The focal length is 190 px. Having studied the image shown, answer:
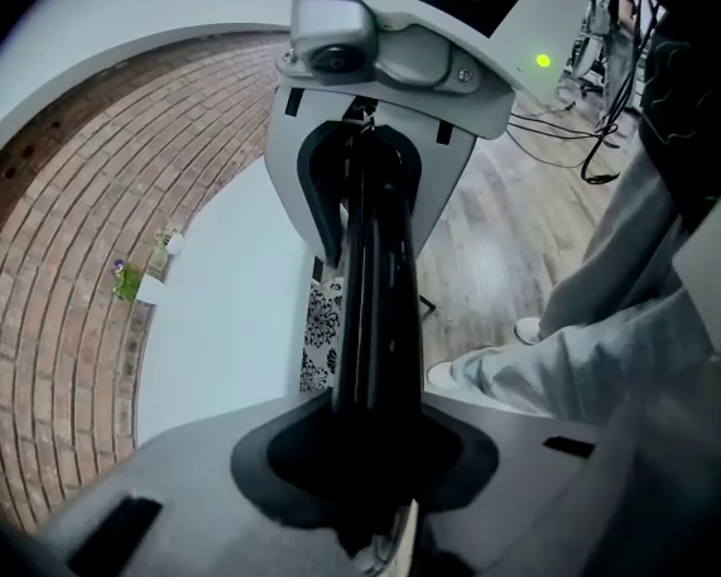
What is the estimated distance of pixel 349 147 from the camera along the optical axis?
0.099 metres

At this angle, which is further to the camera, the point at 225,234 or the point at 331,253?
the point at 225,234

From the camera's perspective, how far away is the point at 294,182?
0.098m

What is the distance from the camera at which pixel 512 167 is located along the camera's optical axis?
0.913m

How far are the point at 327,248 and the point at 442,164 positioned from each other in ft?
0.285

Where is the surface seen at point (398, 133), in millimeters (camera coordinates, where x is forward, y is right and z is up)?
(80, 19, 79)

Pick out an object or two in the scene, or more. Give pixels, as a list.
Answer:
- rail (376, 302)

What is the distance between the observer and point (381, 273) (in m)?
0.098

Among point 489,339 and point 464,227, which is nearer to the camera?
point 489,339

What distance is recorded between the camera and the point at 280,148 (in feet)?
0.280

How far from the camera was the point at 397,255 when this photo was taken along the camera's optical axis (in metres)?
0.082

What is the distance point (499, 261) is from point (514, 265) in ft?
0.244

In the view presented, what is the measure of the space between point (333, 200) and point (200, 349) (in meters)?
0.215

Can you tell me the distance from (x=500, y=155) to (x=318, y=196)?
5.120 feet

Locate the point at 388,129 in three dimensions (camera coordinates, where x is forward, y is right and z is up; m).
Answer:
(0.080, 0.014, 0.081)

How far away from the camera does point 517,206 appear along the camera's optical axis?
82.7cm

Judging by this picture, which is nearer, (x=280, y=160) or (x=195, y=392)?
(x=280, y=160)

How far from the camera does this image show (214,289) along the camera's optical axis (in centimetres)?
20.1
